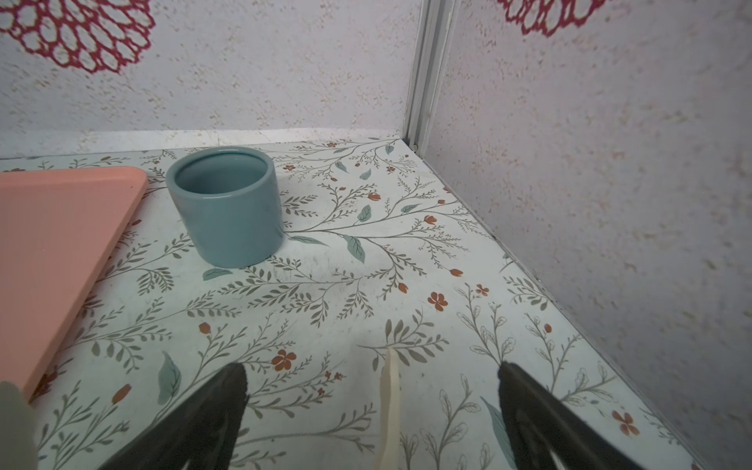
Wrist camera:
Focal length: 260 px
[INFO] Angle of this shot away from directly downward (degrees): 49
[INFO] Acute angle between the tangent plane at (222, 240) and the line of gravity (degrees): 4
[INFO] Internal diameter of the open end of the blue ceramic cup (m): 0.068
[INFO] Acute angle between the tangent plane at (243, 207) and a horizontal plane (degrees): 89
